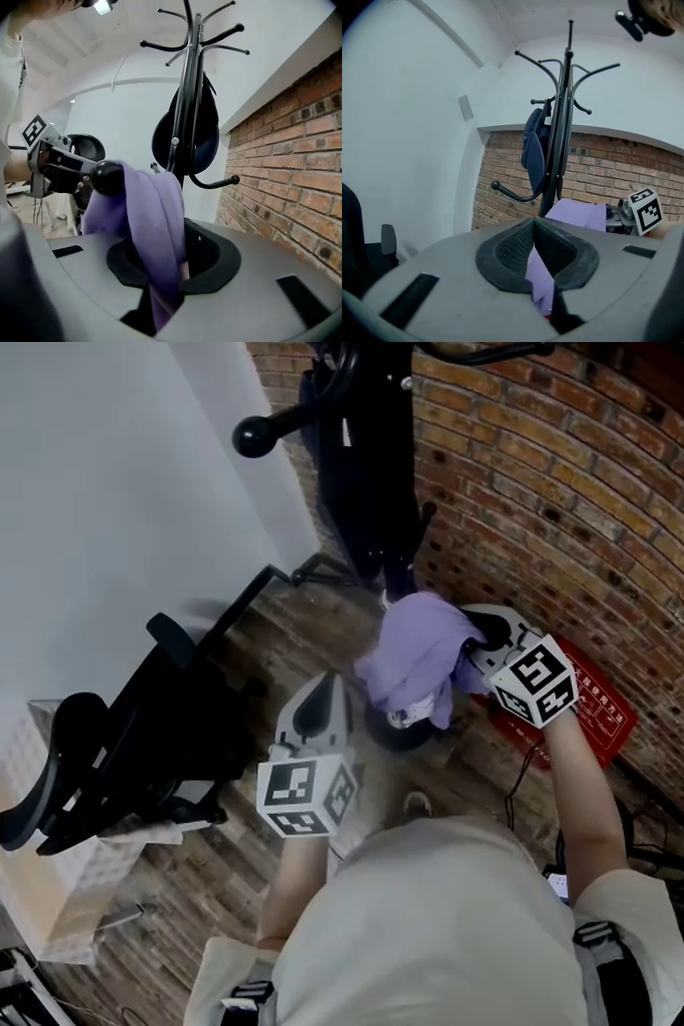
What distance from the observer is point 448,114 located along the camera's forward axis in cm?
75.2

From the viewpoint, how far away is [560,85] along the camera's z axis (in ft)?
0.741

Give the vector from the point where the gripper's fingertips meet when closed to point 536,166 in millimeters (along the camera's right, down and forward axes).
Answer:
(25, -62, 109)

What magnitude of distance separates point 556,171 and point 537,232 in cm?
16.4

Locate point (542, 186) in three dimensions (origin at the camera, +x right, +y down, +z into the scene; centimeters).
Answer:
(6.8, 3.7, 22.6)

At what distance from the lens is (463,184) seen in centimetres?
86.5

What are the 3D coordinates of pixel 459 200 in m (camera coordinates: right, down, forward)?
(-0.479, 0.253, 0.846)

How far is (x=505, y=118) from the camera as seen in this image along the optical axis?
698 mm

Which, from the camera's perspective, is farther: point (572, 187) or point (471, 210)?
point (471, 210)

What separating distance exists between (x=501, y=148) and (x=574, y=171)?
602mm

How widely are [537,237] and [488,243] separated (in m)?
0.057

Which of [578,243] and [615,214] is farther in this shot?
[615,214]

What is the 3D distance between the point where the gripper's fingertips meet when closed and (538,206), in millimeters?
579

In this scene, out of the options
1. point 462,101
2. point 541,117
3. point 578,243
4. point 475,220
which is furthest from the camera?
point 475,220

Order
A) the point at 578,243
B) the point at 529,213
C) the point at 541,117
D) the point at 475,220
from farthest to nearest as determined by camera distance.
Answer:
the point at 475,220 → the point at 529,213 → the point at 541,117 → the point at 578,243

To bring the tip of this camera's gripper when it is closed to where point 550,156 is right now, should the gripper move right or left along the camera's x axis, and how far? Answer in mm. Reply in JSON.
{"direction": "right", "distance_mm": 63}

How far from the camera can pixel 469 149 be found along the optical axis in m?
0.865

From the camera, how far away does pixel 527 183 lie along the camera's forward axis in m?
0.703

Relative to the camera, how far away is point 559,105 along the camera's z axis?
0.233 m

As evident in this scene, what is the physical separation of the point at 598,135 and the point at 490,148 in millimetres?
891

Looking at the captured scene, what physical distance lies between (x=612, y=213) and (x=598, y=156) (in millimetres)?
472

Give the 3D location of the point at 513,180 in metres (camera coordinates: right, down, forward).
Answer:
(0.002, 0.068, 0.765)

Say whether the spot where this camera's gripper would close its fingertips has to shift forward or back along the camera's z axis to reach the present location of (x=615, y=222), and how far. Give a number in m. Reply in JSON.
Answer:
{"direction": "forward", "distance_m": 0.025}

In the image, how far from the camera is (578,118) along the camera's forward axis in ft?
1.480

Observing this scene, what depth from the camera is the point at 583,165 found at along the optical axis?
52.8 cm

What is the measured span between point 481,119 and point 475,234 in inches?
37.66
